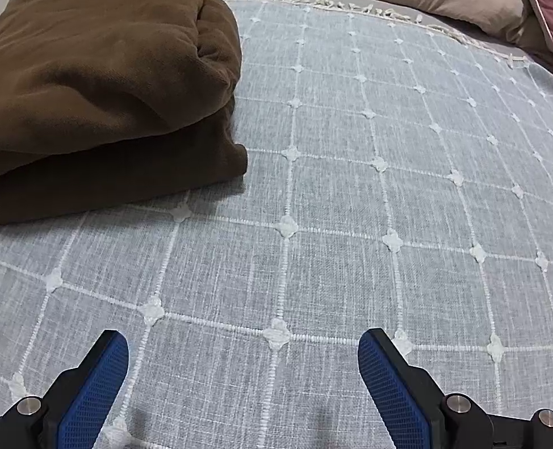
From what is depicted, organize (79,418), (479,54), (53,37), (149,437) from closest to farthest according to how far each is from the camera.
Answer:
(79,418) → (149,437) → (53,37) → (479,54)

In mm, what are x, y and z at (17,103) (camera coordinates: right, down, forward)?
(-152, -75, 156)

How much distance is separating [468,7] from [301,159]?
1.974 ft

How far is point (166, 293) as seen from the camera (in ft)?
0.602

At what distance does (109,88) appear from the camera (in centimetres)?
16.1

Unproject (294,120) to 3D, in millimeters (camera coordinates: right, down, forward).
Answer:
(16, -88, 286)

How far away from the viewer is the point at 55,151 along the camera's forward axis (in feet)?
0.542

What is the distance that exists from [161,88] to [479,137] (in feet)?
1.010

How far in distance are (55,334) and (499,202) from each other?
0.339 m

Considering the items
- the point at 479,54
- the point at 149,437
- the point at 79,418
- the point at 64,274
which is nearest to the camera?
the point at 79,418

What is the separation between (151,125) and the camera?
0.171 metres

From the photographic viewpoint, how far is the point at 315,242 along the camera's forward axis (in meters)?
0.213

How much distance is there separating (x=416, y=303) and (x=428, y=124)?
195 mm

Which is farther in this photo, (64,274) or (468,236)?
(468,236)

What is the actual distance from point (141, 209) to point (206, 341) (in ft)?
0.327

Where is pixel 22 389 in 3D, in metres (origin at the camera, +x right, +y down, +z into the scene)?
(-0.136, 0.090, 0.136)

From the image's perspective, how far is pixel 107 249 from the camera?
19.6 cm

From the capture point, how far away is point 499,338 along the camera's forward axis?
18.3cm

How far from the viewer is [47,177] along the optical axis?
0.185m

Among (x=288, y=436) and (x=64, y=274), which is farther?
(x=64, y=274)

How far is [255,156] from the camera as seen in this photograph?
0.255 metres

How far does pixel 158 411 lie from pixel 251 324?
0.219 ft

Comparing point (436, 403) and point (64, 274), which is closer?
point (436, 403)
